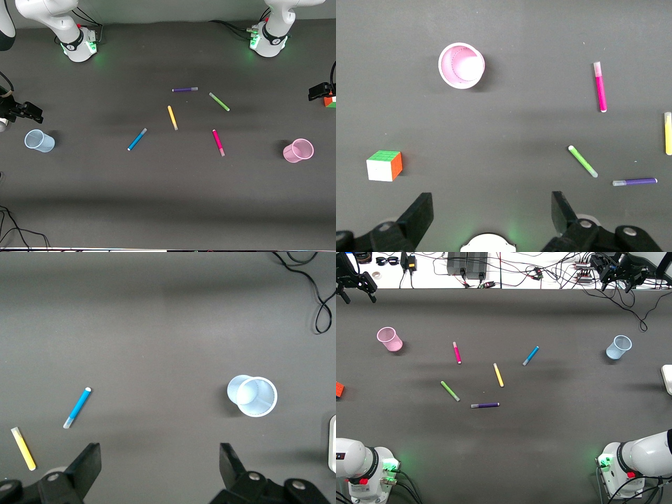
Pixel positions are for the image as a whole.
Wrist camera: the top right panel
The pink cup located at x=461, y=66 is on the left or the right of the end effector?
left
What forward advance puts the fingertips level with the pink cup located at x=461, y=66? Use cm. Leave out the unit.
35.2
